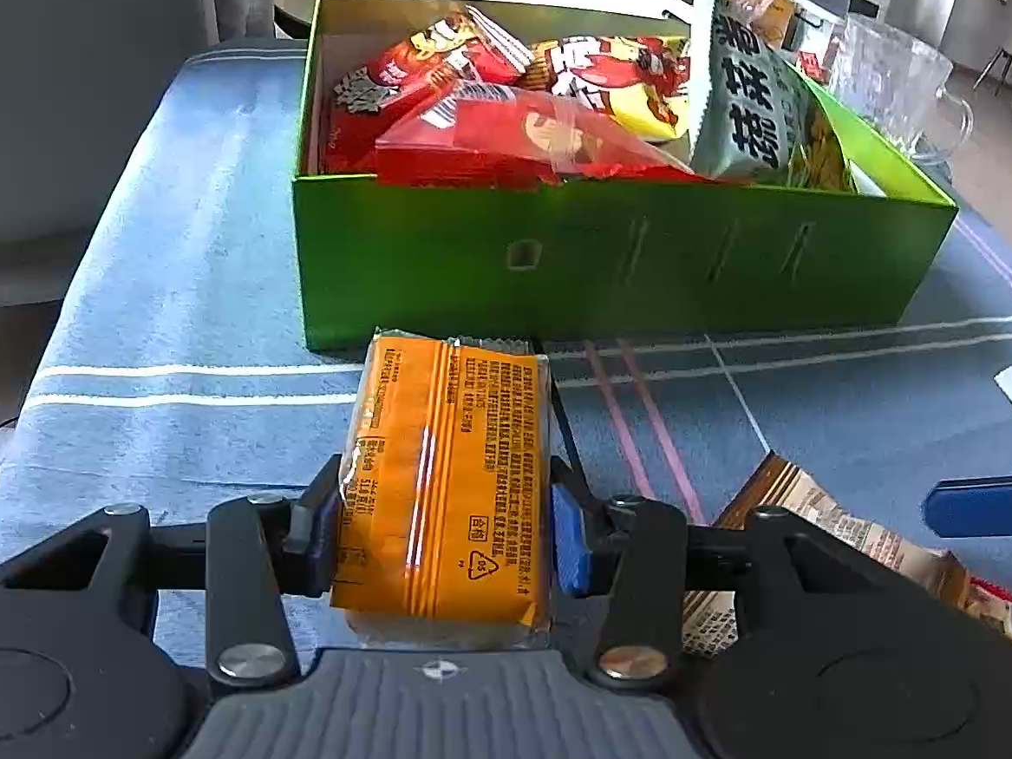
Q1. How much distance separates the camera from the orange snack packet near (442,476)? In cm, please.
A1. 12.3

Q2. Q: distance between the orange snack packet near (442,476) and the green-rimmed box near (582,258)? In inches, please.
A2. 4.2

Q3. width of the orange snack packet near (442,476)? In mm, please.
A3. 40

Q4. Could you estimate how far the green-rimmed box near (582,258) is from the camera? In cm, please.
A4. 20.6

